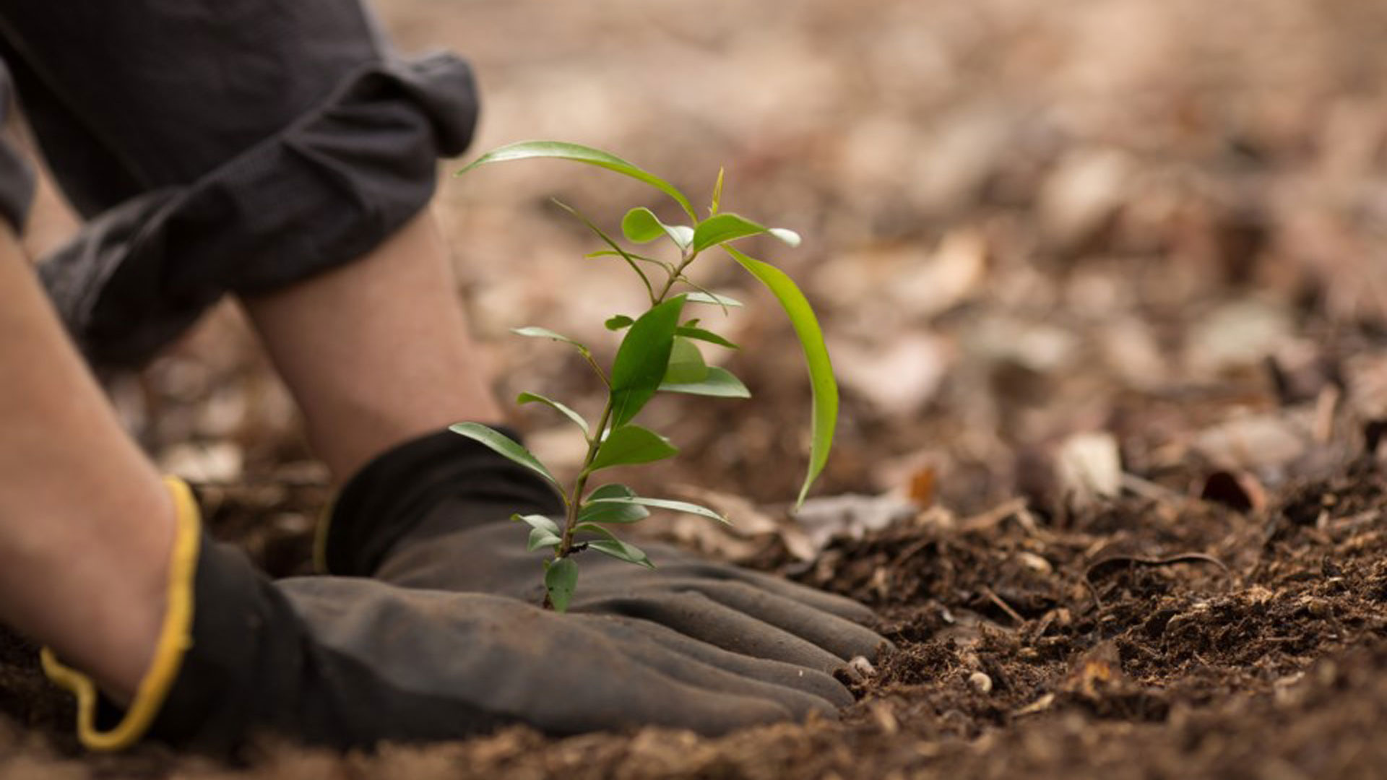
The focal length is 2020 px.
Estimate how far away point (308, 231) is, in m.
0.730
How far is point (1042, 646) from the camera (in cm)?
62.3
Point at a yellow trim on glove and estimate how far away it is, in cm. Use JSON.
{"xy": [162, 651], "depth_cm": 54.0}
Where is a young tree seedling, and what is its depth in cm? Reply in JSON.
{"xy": [651, 367], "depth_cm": 59.3}
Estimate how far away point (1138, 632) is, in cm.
62.4
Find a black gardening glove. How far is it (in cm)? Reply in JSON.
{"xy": [411, 665], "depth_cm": 56.2}
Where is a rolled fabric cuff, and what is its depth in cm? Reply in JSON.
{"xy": [266, 211], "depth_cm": 72.7}
